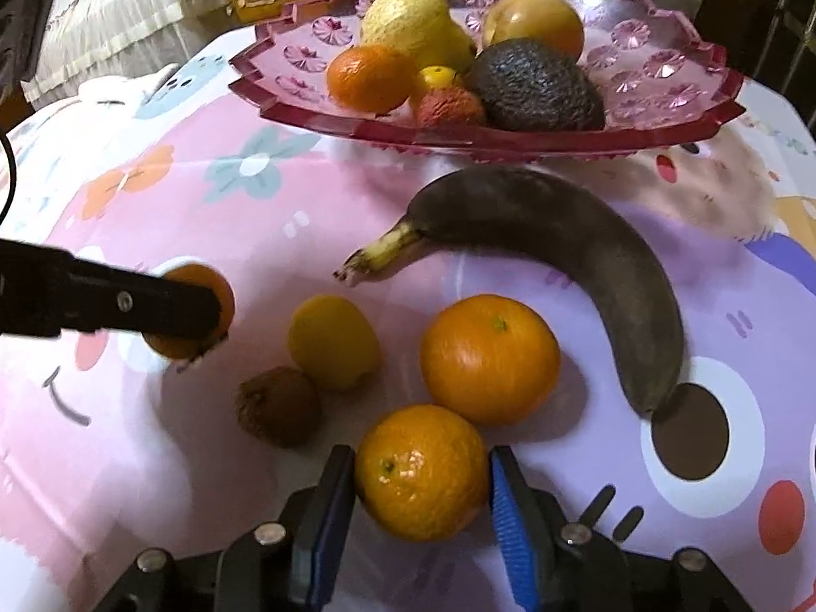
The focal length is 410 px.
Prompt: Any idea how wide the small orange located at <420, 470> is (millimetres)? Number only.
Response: 37

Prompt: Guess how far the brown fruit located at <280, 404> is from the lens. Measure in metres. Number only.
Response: 0.133

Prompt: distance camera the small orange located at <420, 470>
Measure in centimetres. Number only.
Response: 10.3

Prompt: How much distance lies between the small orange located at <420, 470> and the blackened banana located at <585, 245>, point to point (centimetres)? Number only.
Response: 10.4

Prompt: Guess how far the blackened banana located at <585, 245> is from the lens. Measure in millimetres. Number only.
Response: 144

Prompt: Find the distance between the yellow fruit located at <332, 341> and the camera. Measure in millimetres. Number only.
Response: 138

